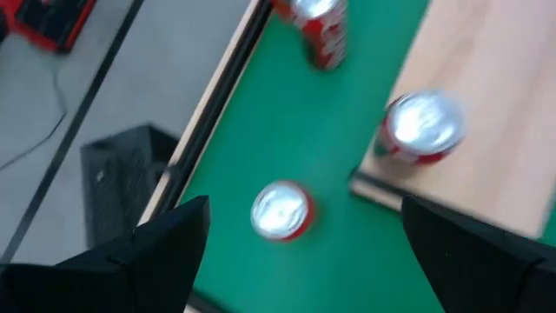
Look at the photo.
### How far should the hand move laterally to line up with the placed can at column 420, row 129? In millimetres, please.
right 101 millimetres

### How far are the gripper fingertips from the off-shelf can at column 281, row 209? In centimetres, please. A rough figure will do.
17 centimetres

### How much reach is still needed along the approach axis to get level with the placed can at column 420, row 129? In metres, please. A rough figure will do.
0.12 metres

